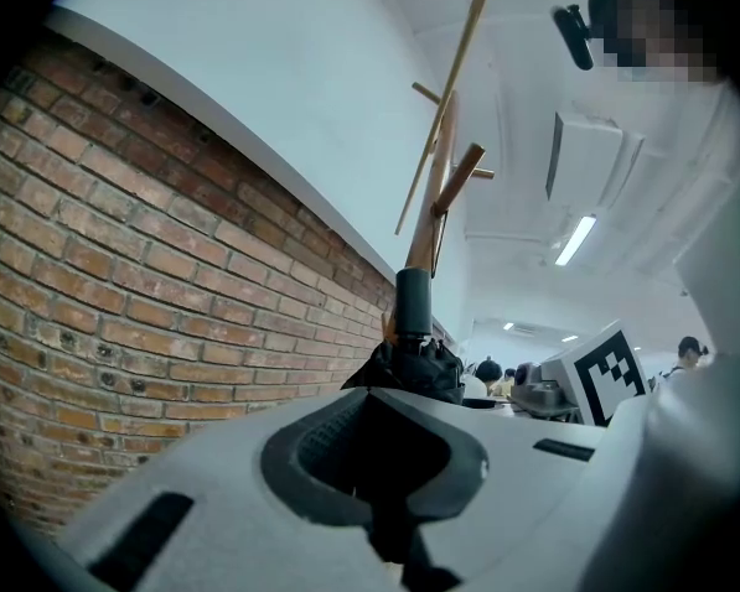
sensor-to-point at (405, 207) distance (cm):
36.3
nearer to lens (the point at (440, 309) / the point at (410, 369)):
point at (410, 369)
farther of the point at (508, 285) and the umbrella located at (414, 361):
point at (508, 285)
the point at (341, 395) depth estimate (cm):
9.6
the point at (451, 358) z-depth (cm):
14.4
